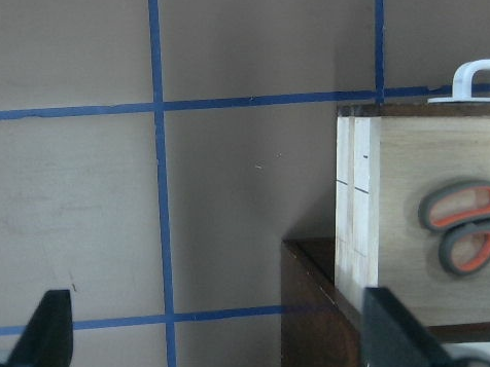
The estimated depth of the scissors at column 465, row 209 from the camera is 40 cm.
From the wrist cam's viewpoint, getting the tool on the handle at column 465, row 72 means going up.
With respect to the gripper tips, the lateral displacement of the scissors at column 465, row 209 is 23 cm right.
Measured left/right from the fingertips, the handle at column 465, row 72 sits 21 cm right.
Along where the gripper points, the separation between its tips and the handle at column 465, row 72 is 22 cm.
